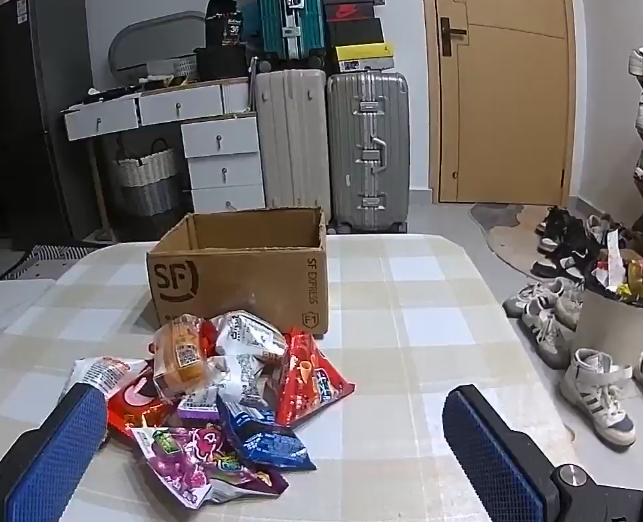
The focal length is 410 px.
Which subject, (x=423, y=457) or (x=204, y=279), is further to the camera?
(x=204, y=279)

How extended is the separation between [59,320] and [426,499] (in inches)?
22.21

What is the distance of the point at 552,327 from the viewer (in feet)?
3.948

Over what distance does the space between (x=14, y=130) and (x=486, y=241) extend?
2.857m

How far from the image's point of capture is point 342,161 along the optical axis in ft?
6.662

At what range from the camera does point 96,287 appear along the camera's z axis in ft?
2.089

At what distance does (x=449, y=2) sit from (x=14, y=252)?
3.360 meters

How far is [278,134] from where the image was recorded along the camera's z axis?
196.2cm

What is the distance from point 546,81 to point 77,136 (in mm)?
3146

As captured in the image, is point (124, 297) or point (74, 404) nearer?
point (74, 404)

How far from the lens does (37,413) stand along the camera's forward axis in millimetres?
356

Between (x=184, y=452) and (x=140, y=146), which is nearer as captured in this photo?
(x=184, y=452)

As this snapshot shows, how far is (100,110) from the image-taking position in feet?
6.053

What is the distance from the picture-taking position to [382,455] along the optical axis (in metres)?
0.332

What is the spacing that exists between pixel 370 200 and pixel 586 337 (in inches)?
51.91

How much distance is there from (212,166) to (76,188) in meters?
0.925

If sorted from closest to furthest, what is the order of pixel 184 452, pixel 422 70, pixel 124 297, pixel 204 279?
pixel 184 452, pixel 204 279, pixel 124 297, pixel 422 70

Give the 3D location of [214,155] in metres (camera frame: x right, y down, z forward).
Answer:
(-0.536, -0.545, 1.996)

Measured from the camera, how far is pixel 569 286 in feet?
5.070

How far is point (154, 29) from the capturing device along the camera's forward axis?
6.948 feet

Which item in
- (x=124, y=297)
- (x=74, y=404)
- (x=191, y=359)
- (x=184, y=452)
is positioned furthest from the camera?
(x=124, y=297)

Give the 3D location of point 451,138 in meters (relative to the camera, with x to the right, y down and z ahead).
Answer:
(0.919, -0.847, 2.665)

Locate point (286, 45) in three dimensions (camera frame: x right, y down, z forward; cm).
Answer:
(-15.1, -108.4, 184.7)
